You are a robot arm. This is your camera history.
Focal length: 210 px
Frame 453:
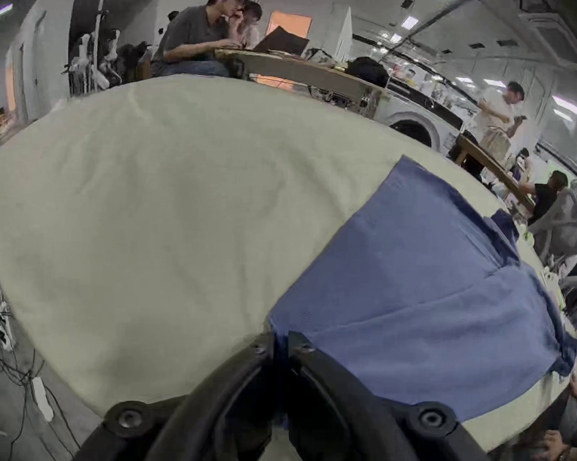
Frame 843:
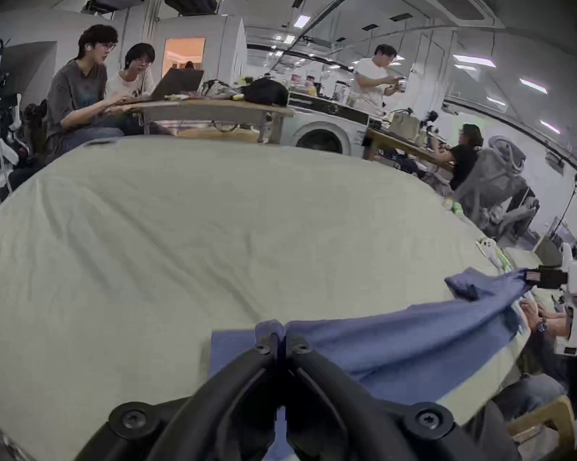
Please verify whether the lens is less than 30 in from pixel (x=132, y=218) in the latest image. yes
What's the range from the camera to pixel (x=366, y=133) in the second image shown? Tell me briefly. It's 53 in away.
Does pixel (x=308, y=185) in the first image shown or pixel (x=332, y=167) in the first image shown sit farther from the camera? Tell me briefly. I'd go with pixel (x=332, y=167) in the first image shown.
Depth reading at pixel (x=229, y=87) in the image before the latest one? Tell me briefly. Approximately 21 in.
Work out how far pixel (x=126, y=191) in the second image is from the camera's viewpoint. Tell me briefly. I'd estimate 14 in.
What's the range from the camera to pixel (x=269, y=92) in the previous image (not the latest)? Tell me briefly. I'd estimate 24 in.
